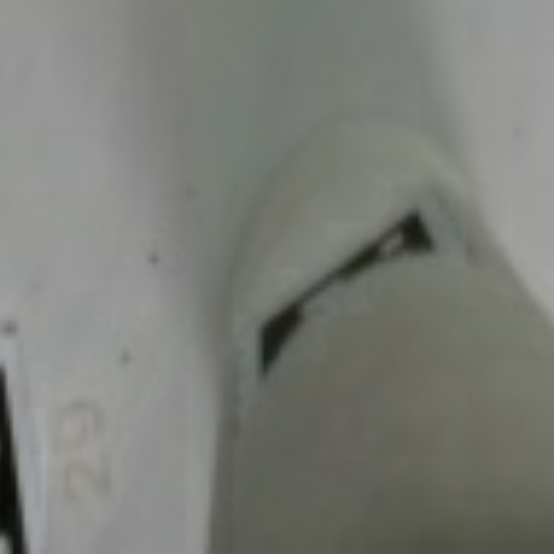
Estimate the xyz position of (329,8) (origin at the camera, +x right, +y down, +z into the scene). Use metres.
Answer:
(0.008, -0.022, 0.134)

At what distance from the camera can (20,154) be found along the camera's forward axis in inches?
5.36

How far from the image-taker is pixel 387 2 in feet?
0.439

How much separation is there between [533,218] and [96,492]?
7.0cm

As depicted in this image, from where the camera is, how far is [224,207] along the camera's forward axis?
138mm

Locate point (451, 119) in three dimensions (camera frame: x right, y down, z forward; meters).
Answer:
(0.026, -0.013, 0.136)

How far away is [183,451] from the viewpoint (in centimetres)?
14.3

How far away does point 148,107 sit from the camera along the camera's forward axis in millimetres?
136

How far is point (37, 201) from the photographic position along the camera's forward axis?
13.7 centimetres

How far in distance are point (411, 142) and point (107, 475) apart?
54 millimetres

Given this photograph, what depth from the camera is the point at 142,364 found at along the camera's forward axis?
141mm

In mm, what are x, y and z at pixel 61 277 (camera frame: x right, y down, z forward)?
(-31, 0, 139)

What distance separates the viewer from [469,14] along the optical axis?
0.134m

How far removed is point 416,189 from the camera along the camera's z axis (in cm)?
12.5
